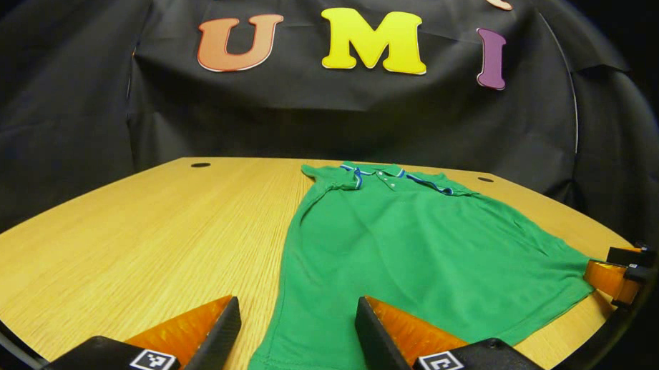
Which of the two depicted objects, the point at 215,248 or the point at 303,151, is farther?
the point at 303,151

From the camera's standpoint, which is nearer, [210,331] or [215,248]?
[210,331]

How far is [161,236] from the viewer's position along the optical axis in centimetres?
21.5

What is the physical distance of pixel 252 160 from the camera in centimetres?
62.8

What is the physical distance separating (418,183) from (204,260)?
0.456m

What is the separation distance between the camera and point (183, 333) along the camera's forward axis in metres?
0.074

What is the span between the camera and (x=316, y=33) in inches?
24.00

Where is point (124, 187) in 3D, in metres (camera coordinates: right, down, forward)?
(-0.442, -0.006, 0.354)

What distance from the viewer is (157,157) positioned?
2.233 ft

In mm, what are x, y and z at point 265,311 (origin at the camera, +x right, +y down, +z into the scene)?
(-45, 107, 141)

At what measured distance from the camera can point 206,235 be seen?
23.3 centimetres

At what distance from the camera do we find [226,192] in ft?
1.216

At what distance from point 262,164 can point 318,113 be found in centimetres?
26.0

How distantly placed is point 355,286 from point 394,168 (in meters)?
0.439

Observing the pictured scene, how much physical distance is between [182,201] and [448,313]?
390 millimetres

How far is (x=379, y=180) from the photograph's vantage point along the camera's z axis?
48.1 centimetres

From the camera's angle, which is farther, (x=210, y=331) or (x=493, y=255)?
(x=493, y=255)

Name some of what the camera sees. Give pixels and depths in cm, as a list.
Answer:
- wooden table [145, 242]: 19.6 cm
- green polo shirt [410, 263]: 21.5 cm
